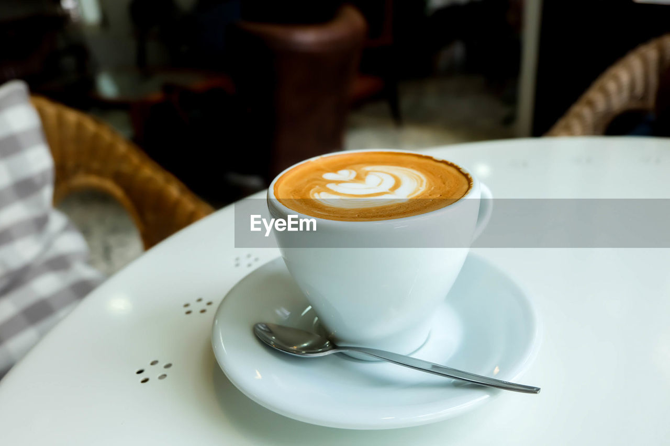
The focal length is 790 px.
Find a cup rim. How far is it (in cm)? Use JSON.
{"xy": [327, 221], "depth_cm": 33.6}
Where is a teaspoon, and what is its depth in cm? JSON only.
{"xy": [325, 346], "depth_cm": 36.8}
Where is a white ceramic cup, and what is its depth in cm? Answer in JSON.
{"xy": [382, 272], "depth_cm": 34.6}
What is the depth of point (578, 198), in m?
0.543
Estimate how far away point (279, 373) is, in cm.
34.6
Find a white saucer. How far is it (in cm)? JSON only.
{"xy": [367, 386], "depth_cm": 34.5}
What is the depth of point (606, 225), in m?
0.500
